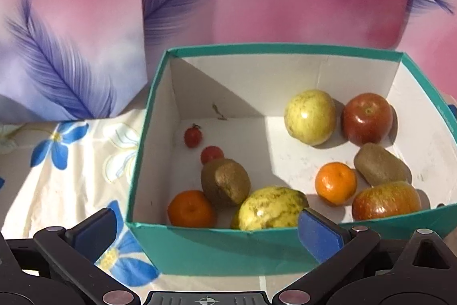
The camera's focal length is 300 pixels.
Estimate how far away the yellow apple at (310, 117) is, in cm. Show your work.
Real span ≈ 6.3 cm
Endpoints: (310, 89), (310, 145)
Apparent span = 145 - 89 = 56 px
Distance from the camera = focal length · real span / apparent span = 300 · 6.3 / 56 = 33.8 cm
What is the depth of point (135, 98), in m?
0.424
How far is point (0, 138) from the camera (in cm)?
37.5
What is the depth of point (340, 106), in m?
0.361
